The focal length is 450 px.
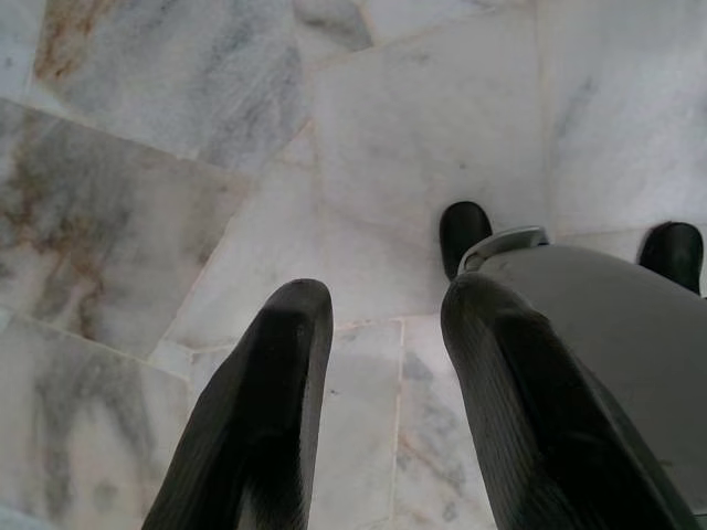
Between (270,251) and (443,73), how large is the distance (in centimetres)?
35.7

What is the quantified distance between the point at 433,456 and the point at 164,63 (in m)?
0.722

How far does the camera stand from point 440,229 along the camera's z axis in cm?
64.6

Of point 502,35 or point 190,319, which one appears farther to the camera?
point 190,319

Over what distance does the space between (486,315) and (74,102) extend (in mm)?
814

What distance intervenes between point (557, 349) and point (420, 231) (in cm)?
59.0

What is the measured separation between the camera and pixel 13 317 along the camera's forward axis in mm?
745

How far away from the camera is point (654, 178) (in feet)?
1.992

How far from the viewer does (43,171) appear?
71.3cm

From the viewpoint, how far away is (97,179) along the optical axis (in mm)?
702

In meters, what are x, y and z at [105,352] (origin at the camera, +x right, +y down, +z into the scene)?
(-0.411, 0.146, 0.733)

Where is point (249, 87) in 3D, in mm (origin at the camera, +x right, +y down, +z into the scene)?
(-157, -259, 657)

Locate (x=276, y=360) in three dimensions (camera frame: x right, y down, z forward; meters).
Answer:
(-0.012, 0.014, 0.066)

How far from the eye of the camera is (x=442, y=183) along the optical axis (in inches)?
25.20

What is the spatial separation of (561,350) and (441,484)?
0.707 metres

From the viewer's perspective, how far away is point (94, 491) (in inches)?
30.25

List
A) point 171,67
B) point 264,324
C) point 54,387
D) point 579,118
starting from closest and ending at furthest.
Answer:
point 264,324 → point 579,118 → point 171,67 → point 54,387

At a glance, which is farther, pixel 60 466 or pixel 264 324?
pixel 60 466

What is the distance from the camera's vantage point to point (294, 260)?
0.675 meters

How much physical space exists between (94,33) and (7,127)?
20.9 cm

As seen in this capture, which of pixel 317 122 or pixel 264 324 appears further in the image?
pixel 317 122

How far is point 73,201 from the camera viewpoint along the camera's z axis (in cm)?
71.1

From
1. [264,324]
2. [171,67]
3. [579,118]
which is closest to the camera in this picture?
[264,324]
